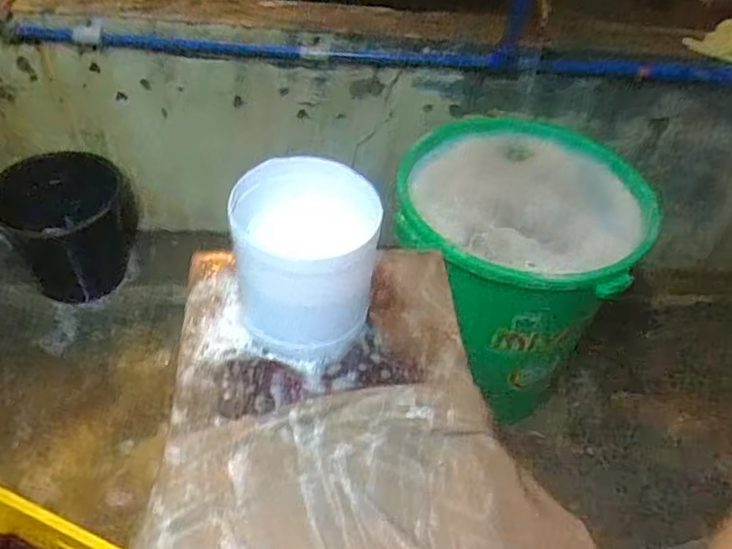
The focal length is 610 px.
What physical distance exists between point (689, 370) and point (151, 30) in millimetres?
1507

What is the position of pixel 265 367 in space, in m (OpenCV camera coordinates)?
(-0.112, 0.103, 0.671)

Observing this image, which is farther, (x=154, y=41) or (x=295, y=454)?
(x=154, y=41)

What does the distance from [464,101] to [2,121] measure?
1109 mm

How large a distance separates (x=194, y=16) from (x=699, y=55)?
1.066 m

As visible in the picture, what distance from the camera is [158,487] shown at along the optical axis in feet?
1.853

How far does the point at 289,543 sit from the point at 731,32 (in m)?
1.383

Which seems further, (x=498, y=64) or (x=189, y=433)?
(x=498, y=64)

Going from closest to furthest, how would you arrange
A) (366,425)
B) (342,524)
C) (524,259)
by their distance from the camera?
(342,524) → (366,425) → (524,259)

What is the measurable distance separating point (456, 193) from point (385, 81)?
372mm

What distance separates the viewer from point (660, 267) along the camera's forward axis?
5.582 feet

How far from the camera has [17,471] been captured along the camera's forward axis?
1.220 meters

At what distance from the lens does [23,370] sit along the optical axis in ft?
4.496

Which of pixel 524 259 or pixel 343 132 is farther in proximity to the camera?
pixel 343 132

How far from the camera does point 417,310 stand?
0.754 meters

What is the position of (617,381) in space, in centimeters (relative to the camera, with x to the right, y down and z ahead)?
(61.3, 26.1, 153.0)

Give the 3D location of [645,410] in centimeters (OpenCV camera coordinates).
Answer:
(65.5, 32.0, 147.4)

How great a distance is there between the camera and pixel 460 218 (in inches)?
43.19

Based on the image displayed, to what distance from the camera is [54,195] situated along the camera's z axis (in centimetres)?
151.0

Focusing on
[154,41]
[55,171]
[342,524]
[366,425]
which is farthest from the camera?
[55,171]

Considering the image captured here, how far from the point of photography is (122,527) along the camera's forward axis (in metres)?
1.138

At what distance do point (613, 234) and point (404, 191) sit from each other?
0.374 metres

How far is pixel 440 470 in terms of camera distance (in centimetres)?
60.4
